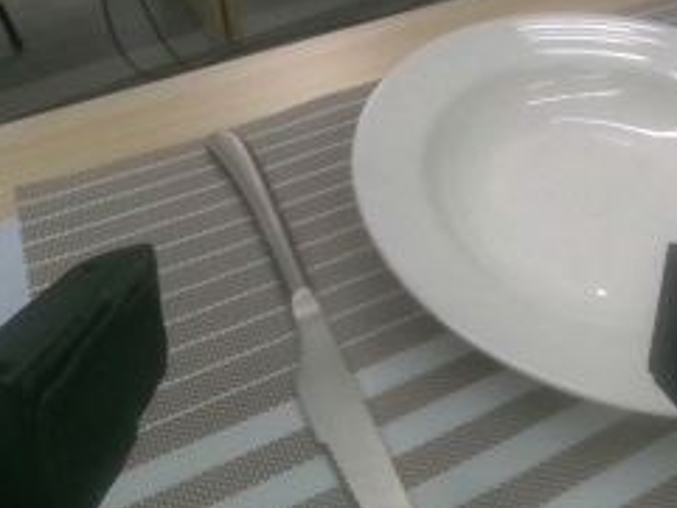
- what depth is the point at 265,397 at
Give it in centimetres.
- 21.8 centimetres
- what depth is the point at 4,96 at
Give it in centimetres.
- 126.4 centimetres
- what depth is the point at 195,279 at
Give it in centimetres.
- 25.0 centimetres
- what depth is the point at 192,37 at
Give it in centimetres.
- 138.0 centimetres
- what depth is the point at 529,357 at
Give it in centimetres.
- 19.0 centimetres
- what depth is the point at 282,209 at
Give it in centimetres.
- 27.3 centimetres
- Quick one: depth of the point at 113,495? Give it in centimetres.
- 19.8 centimetres
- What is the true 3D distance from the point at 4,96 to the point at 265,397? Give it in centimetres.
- 129.8 centimetres
